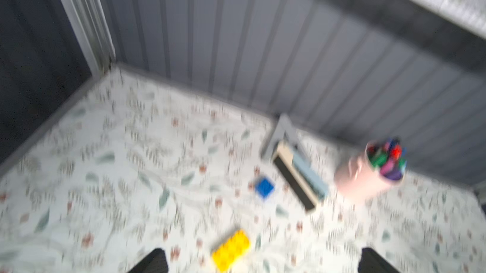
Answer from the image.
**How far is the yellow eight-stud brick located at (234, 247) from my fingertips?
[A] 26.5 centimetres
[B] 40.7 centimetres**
A

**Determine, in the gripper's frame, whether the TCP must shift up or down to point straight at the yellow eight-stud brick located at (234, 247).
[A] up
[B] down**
B

